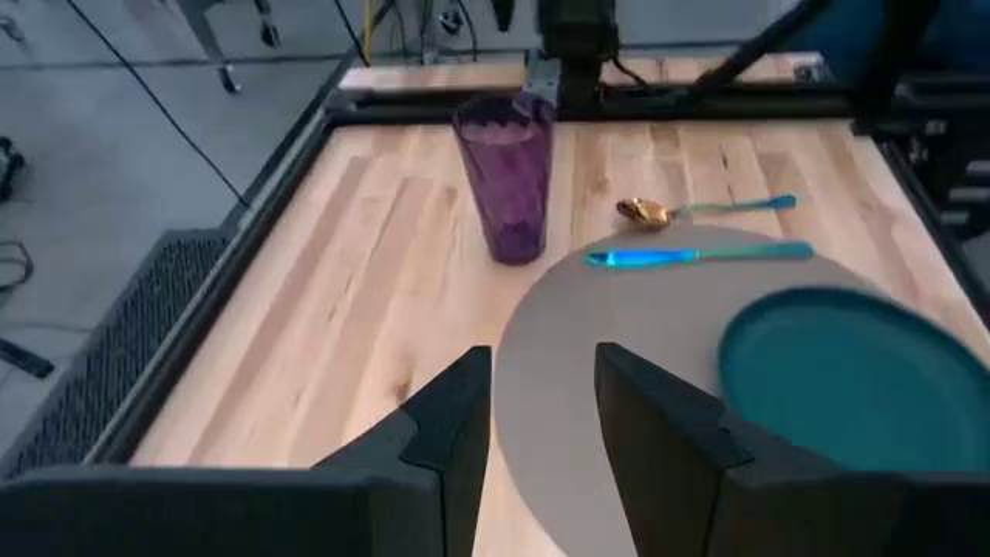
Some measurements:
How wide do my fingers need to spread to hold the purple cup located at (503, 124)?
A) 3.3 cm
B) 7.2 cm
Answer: B
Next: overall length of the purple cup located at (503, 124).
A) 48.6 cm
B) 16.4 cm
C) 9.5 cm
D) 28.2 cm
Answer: B
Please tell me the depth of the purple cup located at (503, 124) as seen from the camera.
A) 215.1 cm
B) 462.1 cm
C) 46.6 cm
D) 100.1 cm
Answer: C
